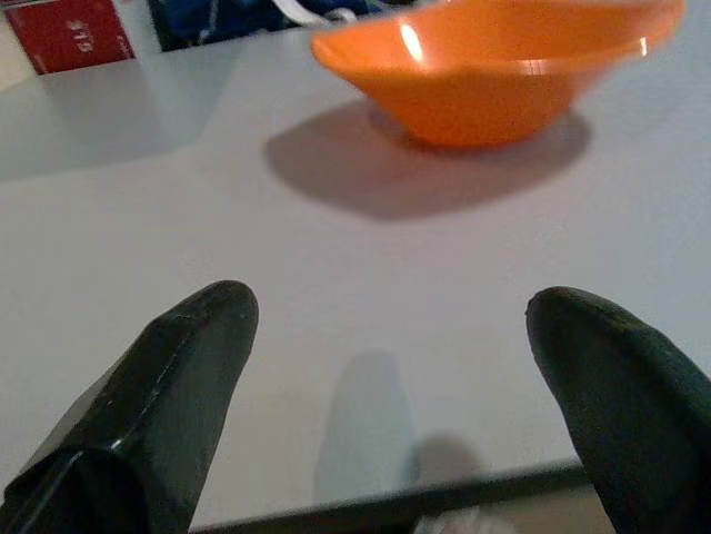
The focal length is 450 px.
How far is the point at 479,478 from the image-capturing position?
12.2cm

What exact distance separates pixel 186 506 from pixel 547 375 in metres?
0.073

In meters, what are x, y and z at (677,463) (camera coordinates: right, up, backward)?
(0.043, -0.026, -0.061)

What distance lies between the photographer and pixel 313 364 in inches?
6.16

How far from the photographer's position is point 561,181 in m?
0.225

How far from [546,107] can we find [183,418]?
0.762 ft

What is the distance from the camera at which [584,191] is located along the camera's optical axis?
21.5 cm

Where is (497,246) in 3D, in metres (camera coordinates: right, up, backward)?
(0.059, 0.009, -0.193)

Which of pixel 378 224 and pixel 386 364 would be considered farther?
pixel 378 224

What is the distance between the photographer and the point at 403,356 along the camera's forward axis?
154 mm

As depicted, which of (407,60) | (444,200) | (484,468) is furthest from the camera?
(407,60)

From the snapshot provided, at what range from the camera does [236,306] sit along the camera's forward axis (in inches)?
3.64

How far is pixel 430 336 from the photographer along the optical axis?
0.158 m

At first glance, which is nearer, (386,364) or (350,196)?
(386,364)

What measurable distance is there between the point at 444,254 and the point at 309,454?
100 mm

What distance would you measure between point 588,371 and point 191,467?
0.069 m

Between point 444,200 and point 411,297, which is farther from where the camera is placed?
point 444,200

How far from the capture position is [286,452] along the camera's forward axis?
0.441 feet

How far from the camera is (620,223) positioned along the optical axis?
193 mm

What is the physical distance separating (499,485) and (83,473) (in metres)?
0.101

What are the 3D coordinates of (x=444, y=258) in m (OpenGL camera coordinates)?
(0.036, 0.004, -0.192)

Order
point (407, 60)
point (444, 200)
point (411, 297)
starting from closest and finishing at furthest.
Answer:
point (411, 297) < point (444, 200) < point (407, 60)
